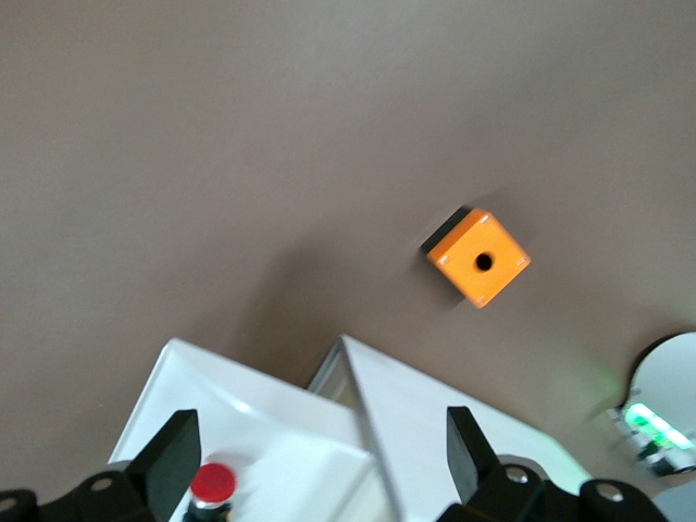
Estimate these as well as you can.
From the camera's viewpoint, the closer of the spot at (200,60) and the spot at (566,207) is the spot at (200,60).
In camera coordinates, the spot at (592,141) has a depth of 0.48 m.
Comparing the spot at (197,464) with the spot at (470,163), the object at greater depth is the spot at (470,163).
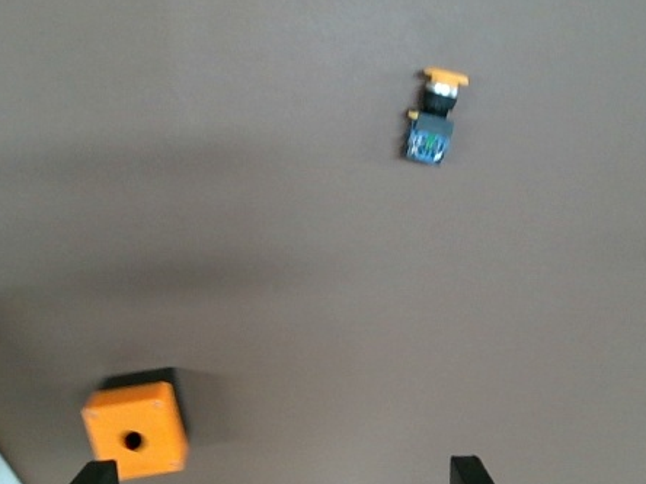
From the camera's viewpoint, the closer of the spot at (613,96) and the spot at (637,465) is the spot at (613,96).
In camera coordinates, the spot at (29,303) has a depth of 0.53 m.
